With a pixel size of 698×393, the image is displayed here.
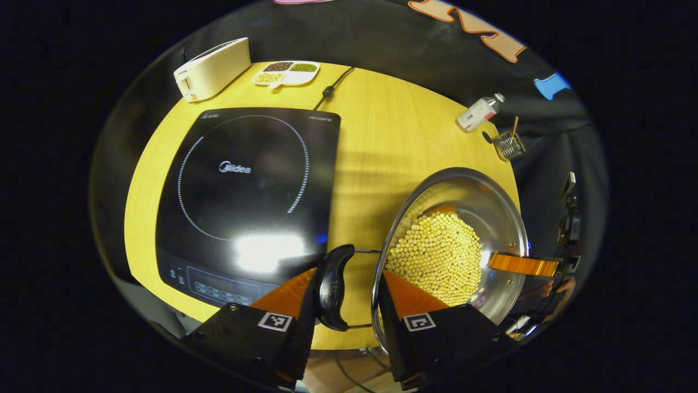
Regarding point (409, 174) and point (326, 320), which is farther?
point (409, 174)

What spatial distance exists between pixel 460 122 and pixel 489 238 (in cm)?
35.9

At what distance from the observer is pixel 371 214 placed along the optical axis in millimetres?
261

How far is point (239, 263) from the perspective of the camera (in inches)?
6.21

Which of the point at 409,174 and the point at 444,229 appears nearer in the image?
the point at 444,229

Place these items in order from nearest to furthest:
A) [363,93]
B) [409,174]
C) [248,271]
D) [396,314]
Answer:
[396,314], [248,271], [409,174], [363,93]

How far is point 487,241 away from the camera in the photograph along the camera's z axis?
0.200 m

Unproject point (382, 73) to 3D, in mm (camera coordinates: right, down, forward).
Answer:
(96, -427, 383)

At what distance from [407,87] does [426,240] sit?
471 mm

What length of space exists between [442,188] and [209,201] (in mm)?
277

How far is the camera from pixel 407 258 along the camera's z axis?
17.6 centimetres

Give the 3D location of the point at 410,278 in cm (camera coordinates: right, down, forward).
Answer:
(6.7, 9.9, 16.7)

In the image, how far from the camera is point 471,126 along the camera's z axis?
0.347m

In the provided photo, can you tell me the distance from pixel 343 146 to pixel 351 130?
45mm

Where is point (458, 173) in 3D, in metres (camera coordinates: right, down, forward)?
(0.115, -0.032, 0.159)

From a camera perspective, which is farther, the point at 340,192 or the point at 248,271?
the point at 340,192

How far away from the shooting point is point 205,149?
0.177 metres

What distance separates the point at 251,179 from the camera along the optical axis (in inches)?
7.39

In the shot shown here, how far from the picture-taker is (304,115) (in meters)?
0.231

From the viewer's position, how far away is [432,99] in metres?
0.398

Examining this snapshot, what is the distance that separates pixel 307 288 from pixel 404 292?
6.6 cm

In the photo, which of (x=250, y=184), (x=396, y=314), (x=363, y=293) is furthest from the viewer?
(x=363, y=293)

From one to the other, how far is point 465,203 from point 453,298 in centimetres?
14.3
